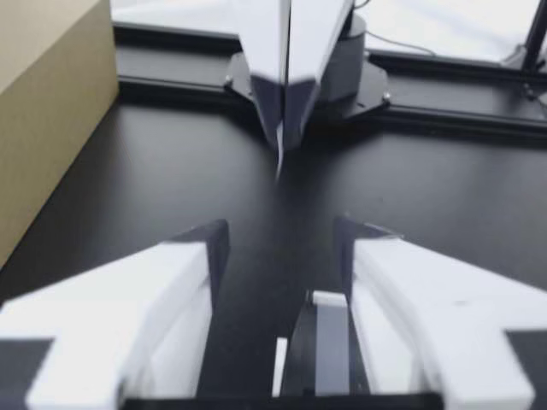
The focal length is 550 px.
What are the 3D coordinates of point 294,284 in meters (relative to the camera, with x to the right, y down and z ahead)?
(0.003, 0.066, 0.435)

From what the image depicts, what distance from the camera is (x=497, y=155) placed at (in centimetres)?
61.2

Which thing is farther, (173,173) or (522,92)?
(522,92)

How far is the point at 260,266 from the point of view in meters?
0.448

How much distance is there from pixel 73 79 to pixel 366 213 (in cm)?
30.2

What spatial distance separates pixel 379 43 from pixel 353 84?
0.223 metres

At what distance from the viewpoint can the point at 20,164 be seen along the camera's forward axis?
1.404ft

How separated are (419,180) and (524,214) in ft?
0.348

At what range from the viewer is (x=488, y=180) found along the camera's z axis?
0.572 metres

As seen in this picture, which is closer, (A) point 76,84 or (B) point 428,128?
(A) point 76,84

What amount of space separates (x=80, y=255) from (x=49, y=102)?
137 mm

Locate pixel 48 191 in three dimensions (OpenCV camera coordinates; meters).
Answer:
(-0.215, -0.009, 0.485)

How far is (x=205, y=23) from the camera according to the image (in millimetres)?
861

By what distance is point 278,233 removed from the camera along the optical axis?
0.480 meters

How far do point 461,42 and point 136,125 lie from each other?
0.527 metres

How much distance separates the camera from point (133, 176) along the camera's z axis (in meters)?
0.525

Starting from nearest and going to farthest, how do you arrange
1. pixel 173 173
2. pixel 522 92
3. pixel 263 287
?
pixel 263 287 → pixel 173 173 → pixel 522 92

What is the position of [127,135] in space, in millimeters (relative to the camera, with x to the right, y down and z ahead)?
(-173, -71, 581)

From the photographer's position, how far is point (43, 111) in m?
0.456

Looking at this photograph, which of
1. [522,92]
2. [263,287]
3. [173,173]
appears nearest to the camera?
[263,287]

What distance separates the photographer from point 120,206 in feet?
1.607

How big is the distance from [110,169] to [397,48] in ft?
1.597

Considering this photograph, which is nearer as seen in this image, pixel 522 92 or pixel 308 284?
pixel 308 284
